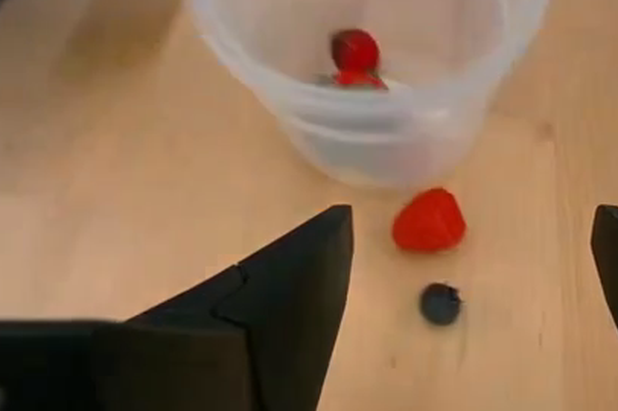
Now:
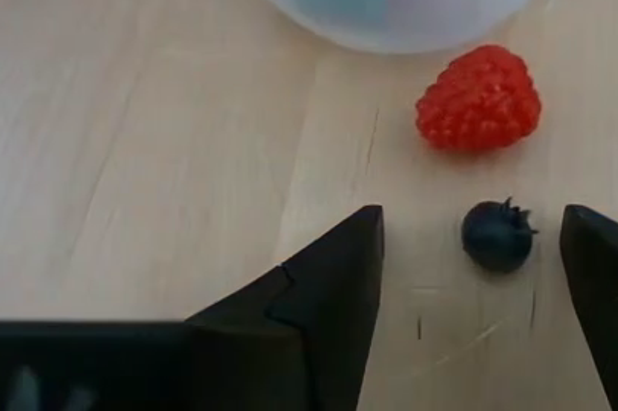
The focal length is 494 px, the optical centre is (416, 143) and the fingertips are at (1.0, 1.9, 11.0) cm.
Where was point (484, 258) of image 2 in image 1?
[431, 316]
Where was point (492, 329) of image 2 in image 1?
[437, 362]
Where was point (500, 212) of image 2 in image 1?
[440, 290]
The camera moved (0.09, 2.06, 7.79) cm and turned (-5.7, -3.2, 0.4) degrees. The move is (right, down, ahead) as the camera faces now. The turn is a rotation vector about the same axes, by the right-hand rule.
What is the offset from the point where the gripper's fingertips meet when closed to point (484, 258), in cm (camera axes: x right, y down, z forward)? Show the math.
Match in image 1: (431, 316)
Lens distortion: small
With the camera's turn undone = (431, 316) rotated by (5.7, 3.2, -0.4) degrees = (459, 263)
Parallax in x = 459 - 484 = -25 px
Pixels from centre = 459 - 416 = 43 px
Depth = (focal length × move right - pixels from centre × move ahead) / parallax = (494 × 0.09 - 43 × 7.79) / (-25) = (44.46 - 334.97) / (-25) = -290.51 / (-25) = 11.6 cm
Right of the camera = (x - centre x) × depth / focal length = (484 - 416) × 11.6 / 494 = 1.6 cm
Down from the camera = (y - centre y) × depth / focal length = (258 - 143) × 11.6 / 494 = 2.7 cm
From the fingertips = (right, down, depth) - fingertips = (1.6, 2.7, 11.6) - (1.0, 1.9, 11.0) = (0.6, 0.8, 0.6) cm
Would the fingertips close on that exact spot? yes
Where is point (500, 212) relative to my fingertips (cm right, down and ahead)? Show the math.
Match in image 1: (440, 290)
Lens distortion: small
With the camera's turn undone = (440, 290) rotated by (5.7, 3.2, -0.4) degrees = (468, 238)
Parallax in x = 468 - 500 = -32 px
Pixels from centre = 468 - 416 = 52 px
Depth = (focal length × move right - pixels from centre × move ahead) / parallax = (494 × 0.09 - 52 × 7.79) / (-32) = (44.46 - 405.08) / (-32) = -360.62 / (-32) = 11.3 cm
Right of the camera = (x - centre x) × depth / focal length = (500 - 416) × 11.3 / 494 = 1.9 cm
Down from the camera = (y - centre y) × depth / focal length = (212 - 143) × 11.3 / 494 = 1.6 cm
From the fingertips = (right, down, depth) - fingertips = (1.9, 1.6, 11.3) - (1.0, 1.9, 11.0) = (0.9, -0.3, 0.3) cm
Would the fingertips close on that exact spot? yes
